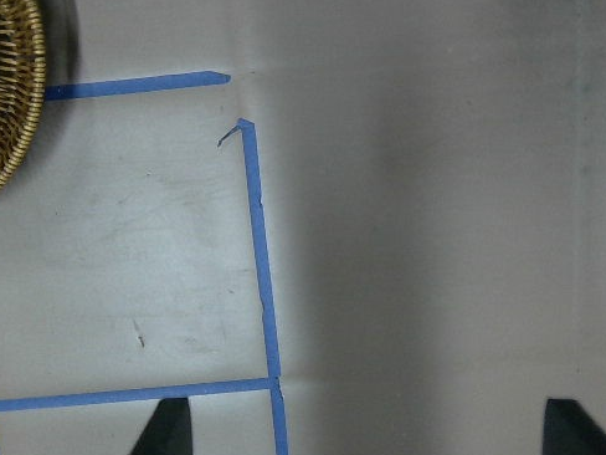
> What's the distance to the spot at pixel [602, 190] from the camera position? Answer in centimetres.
42.0 centimetres.
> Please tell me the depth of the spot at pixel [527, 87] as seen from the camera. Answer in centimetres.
40.2 centimetres.
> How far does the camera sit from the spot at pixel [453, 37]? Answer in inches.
15.5 inches.
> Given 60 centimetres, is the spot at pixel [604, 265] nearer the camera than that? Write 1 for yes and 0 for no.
1
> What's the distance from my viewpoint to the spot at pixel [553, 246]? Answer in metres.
0.430 metres.
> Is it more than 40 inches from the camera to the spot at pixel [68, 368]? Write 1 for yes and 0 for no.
0
